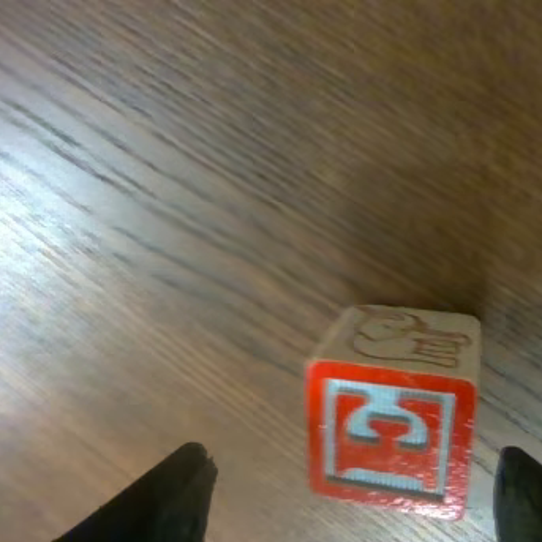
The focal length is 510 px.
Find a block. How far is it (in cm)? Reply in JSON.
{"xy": [394, 364], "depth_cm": 9.1}
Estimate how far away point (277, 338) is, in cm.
12.7
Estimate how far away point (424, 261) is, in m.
0.112
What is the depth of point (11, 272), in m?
0.142
